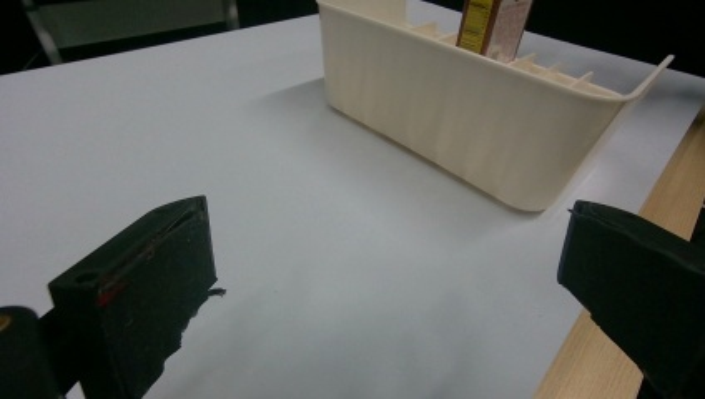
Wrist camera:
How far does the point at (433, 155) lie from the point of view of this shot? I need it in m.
0.275 m

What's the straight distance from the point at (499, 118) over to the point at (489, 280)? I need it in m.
0.096 m

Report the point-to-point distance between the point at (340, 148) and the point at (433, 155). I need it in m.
0.075 m

